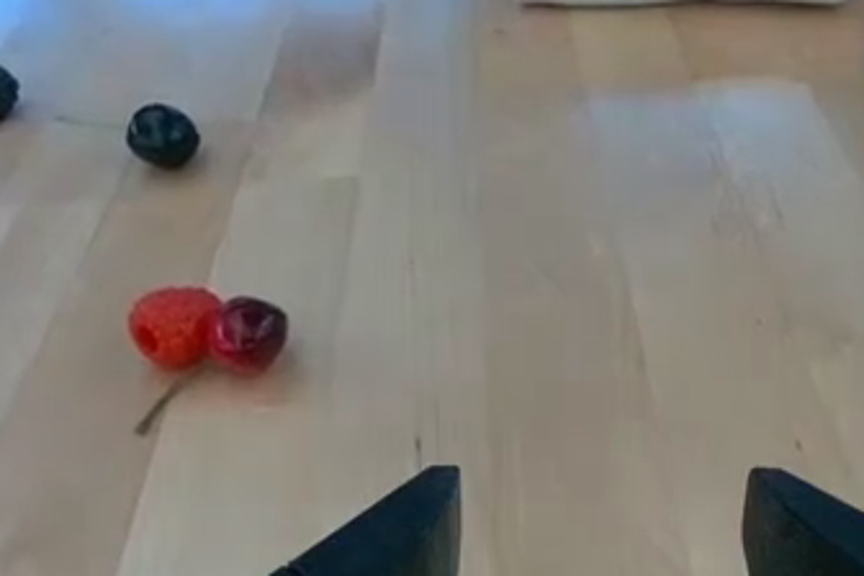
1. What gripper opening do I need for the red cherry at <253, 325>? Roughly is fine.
The width across the red cherry at <253, 325> works out to 2 centimeters.
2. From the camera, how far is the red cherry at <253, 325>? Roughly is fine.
Along the camera's viewing axis, the red cherry at <253, 325> is 24 centimeters out.
